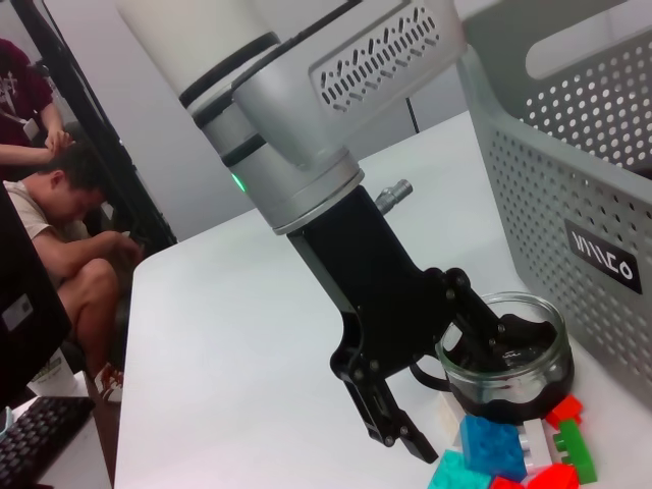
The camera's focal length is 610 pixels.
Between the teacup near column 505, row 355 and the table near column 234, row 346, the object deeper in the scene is the table.
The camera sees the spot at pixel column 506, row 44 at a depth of 42.7 centimetres.
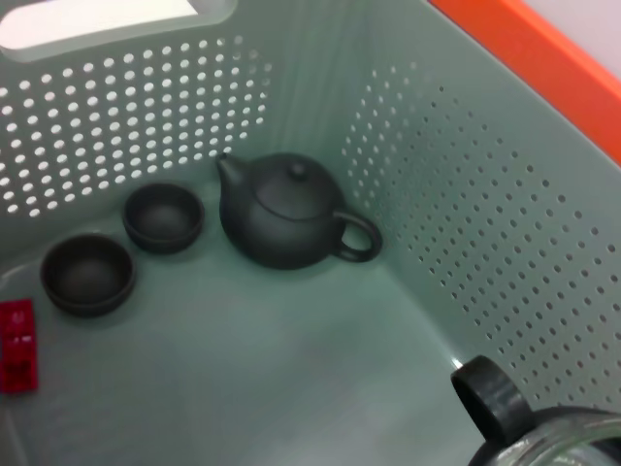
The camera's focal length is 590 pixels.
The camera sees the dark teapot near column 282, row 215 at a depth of 35.0 centimetres.
